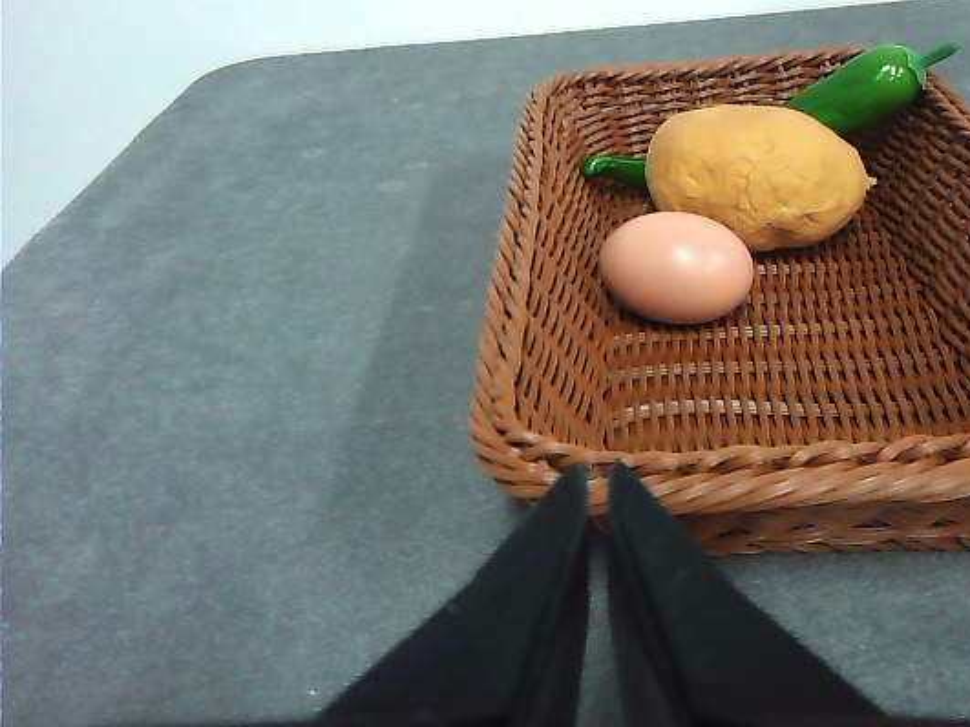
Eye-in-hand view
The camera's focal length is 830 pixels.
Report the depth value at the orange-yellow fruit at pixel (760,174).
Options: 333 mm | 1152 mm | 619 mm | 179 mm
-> 333 mm
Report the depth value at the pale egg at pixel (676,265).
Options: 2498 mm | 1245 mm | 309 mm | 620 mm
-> 309 mm
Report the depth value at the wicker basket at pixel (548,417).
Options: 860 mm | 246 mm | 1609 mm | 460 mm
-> 246 mm
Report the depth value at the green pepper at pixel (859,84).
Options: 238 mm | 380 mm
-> 380 mm
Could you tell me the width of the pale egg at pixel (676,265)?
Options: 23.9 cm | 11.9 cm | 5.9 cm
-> 5.9 cm
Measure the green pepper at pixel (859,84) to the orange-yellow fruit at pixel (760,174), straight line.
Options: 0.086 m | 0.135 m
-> 0.086 m
